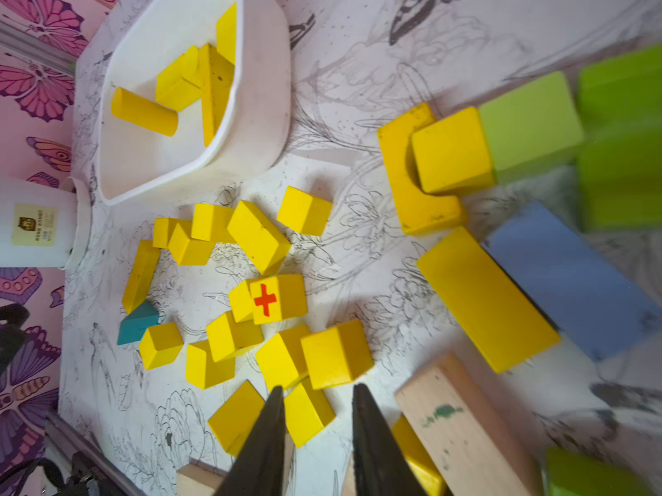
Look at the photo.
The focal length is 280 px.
[request] An arm moving in from the image's left side grabs the first object it reaches horizontally. Which is it, the yellow block located at column 502, row 323 or the yellow cube located at column 337, row 352?
a) the yellow block
b) the yellow cube
[reply] b
[request] Could a small rightward step, from the camera's view, help line the gripper up with the green block located at column 530, row 119?
a) no
b) yes
[reply] b
[request] If this photo were flipped vertically, top to bottom, would the yellow block located at column 502, row 323 be on the left or right side of the yellow cube located at column 337, row 352?
a) right
b) left
[reply] a
[request] In the camera view, is neither 'the gripper is left of the green block located at column 530, row 119' nor 'the green block located at column 530, row 119 is right of the gripper' false?
a) yes
b) no
[reply] a
